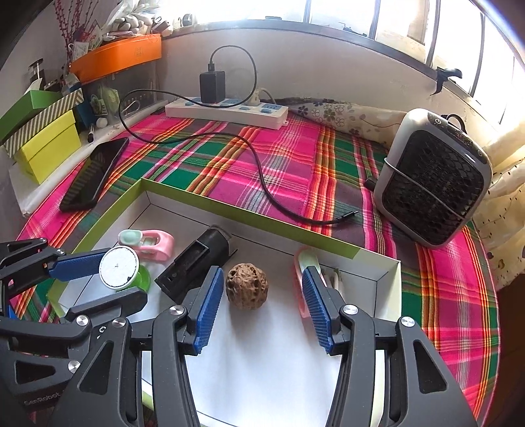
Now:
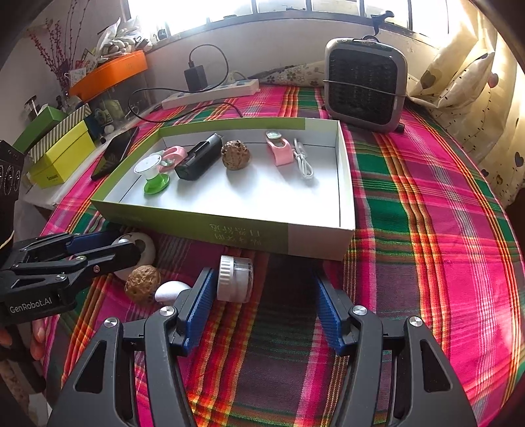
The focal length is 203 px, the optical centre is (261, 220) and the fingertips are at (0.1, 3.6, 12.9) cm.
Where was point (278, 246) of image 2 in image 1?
out of view
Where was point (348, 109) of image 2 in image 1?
[403, 212]
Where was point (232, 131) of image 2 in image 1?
[247, 225]
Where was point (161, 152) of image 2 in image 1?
[139, 234]
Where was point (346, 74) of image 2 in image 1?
[419, 168]
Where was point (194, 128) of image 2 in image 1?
[191, 199]
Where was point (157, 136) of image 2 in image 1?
[140, 186]
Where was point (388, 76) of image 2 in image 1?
[468, 191]
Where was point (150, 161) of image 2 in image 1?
[122, 265]
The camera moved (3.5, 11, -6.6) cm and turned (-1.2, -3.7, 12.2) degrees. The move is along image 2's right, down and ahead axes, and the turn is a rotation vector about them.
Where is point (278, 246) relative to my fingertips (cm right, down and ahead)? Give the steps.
In image 1: out of view, so can't triangulate
Depth ≈ 13.0 cm
Right of the camera = (x − centre x) × depth ÷ focal length = (278 − 261) × 13.0 ÷ 203 = 1.1 cm
Down from the camera = (y − centre y) × depth ÷ focal length = (246 − 220) × 13.0 ÷ 203 = 1.7 cm
From the fingertips = (right, down, depth) − fingertips = (1.1, 1.7, 13.0) − (0.1, 3.6, 12.9) = (1.0, -1.9, 0.1) cm
Would the fingertips close on that exact spot? no
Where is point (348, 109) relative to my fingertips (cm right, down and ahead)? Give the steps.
In image 1: (403, 212)
Lens distortion: too large to triangulate
Depth ≈ 23.1 cm
Right of the camera ≈ 12.2 cm
Down from the camera ≈ -15.5 cm
From the fingertips = (right, down, depth) − fingertips = (12.2, -15.5, 23.1) − (0.1, 3.6, 12.9) = (12.1, -19.1, 10.2) cm
Would the fingertips close on that exact spot? no
